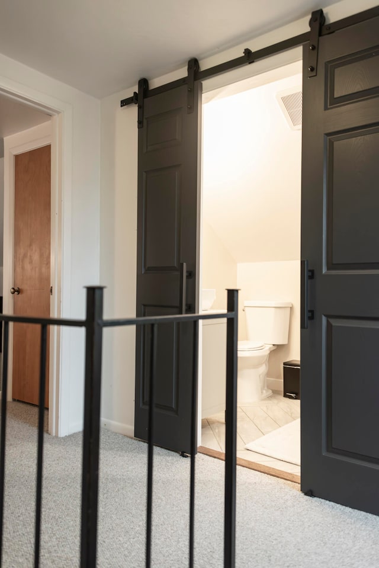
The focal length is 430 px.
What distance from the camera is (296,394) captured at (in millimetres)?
3811

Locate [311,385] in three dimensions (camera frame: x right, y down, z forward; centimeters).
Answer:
(57, 48, 204)

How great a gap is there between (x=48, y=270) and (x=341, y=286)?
7.78ft

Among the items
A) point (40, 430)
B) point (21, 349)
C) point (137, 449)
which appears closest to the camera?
point (40, 430)

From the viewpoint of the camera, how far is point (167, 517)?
5.98ft

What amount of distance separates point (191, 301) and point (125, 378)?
799 millimetres

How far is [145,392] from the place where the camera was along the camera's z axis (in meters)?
2.71

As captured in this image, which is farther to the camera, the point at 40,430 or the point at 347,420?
the point at 347,420

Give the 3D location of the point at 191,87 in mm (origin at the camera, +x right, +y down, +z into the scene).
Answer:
(12, -1153, 2543)

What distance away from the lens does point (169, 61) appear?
262 cm

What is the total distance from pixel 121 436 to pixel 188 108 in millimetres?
2107

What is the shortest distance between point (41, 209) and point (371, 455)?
2931 mm

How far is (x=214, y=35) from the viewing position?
2324 millimetres

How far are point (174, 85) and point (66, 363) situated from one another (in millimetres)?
1919

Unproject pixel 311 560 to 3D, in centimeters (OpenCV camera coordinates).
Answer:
(44, 99, 154)

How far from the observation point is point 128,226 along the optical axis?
115 inches

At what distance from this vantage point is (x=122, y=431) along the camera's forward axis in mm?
2898

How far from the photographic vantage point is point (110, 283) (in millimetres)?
3055

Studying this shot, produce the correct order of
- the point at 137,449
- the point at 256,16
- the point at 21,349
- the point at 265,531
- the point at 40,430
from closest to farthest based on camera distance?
the point at 40,430
the point at 265,531
the point at 256,16
the point at 137,449
the point at 21,349

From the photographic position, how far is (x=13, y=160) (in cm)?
377

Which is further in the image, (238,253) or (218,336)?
(238,253)

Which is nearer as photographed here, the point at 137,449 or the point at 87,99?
the point at 137,449

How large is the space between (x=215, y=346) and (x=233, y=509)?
5.62 feet
